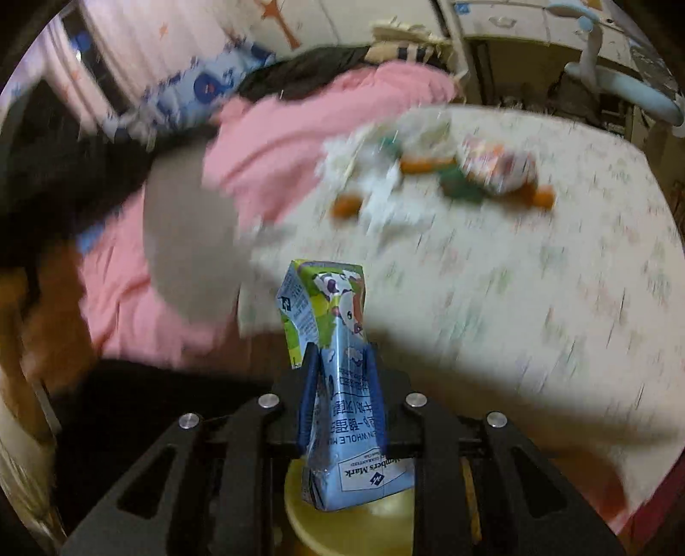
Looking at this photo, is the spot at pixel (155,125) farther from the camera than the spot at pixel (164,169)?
yes
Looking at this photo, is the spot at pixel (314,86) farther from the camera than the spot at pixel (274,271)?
yes
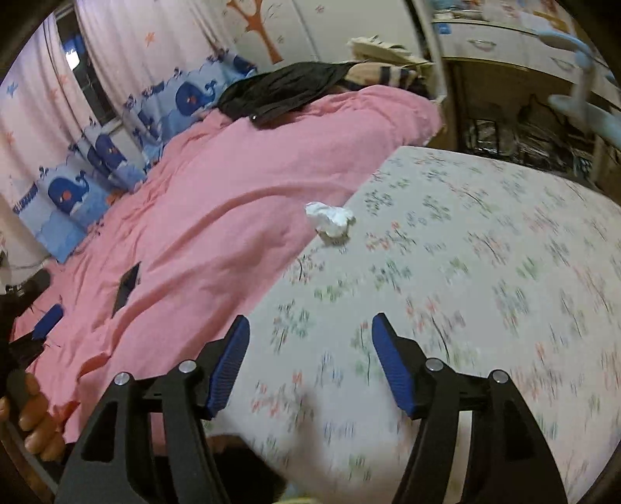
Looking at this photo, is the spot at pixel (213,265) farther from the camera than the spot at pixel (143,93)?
no
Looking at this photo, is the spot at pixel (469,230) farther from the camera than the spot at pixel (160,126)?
no
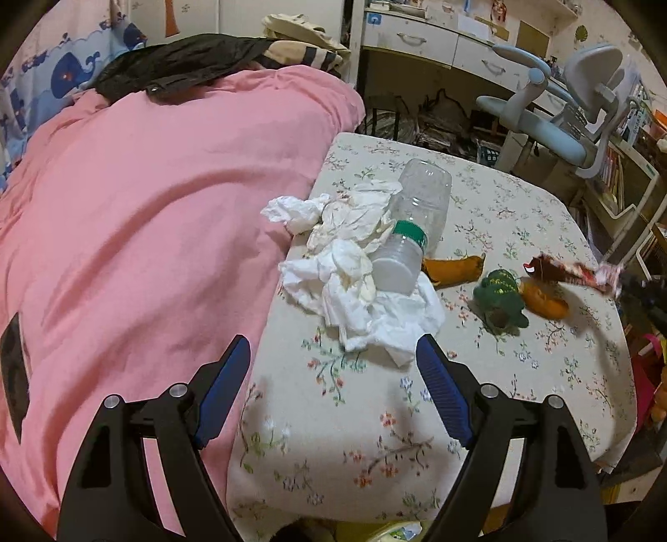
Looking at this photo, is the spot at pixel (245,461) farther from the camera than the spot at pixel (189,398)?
yes
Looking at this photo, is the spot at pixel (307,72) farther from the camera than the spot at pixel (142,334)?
yes
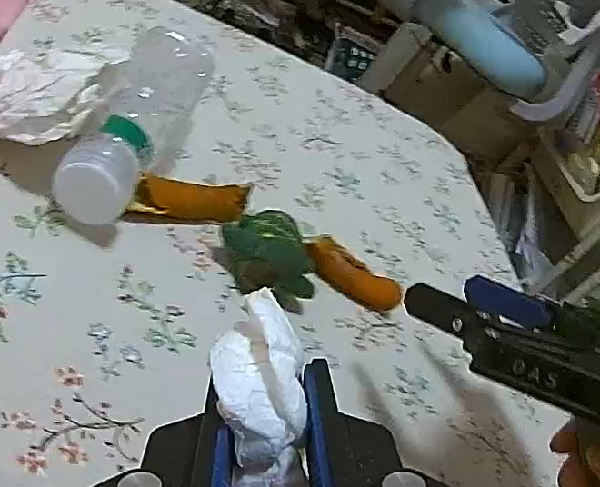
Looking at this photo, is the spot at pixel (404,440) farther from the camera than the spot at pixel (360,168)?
no
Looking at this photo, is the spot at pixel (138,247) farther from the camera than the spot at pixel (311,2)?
no
